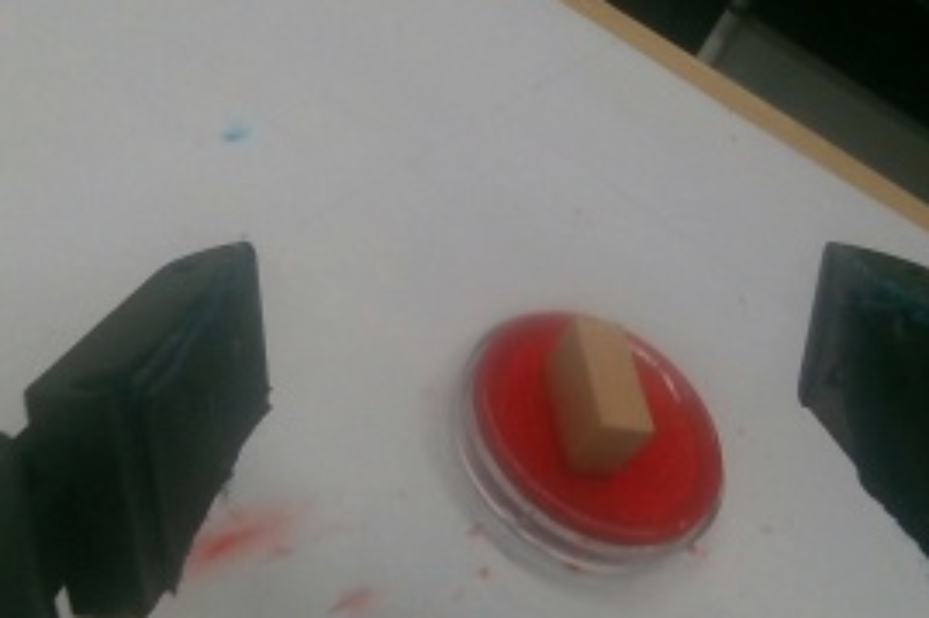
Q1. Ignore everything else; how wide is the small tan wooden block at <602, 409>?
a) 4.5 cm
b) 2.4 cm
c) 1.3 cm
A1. b) 2.4 cm

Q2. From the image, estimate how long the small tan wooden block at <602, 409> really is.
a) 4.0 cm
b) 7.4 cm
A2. a) 4.0 cm

